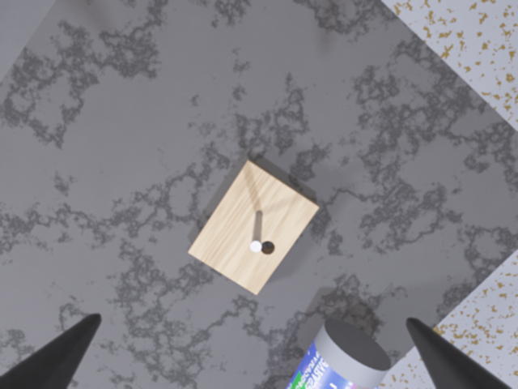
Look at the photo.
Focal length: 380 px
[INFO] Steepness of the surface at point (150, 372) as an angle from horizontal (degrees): 0
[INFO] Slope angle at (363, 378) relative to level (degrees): 7
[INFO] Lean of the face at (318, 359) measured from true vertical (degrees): 26
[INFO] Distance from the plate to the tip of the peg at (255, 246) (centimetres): 7
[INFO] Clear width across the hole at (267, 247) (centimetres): 1
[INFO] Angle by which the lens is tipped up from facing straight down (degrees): 12
